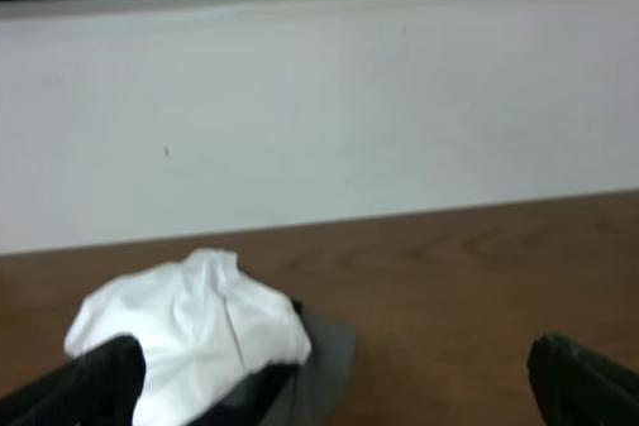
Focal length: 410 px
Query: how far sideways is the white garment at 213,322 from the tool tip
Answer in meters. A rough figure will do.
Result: left by 0.12 m
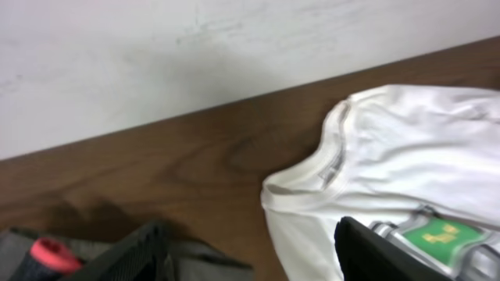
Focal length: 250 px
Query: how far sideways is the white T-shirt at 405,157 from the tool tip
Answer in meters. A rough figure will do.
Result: right by 0.22 m
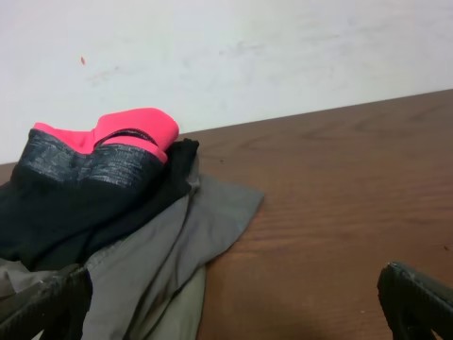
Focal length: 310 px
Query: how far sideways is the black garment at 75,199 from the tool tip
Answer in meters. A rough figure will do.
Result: left by 0.12 m
